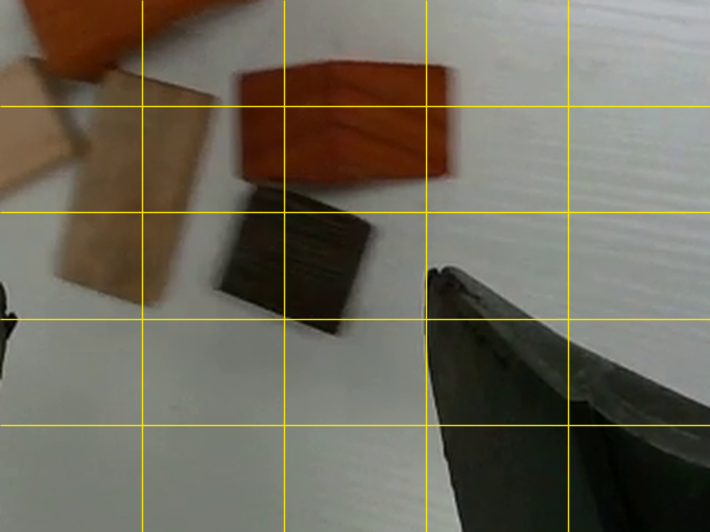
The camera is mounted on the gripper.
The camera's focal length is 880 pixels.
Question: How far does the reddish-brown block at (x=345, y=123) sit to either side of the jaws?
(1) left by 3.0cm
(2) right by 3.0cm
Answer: 2

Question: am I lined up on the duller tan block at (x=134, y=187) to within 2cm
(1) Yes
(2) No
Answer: 2

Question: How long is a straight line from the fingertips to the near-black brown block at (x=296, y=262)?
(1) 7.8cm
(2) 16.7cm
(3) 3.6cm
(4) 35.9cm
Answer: 1

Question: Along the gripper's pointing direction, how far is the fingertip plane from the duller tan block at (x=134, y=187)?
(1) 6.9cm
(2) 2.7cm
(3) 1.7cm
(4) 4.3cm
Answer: 1

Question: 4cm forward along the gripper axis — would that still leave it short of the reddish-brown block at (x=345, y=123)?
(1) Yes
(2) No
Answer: 1

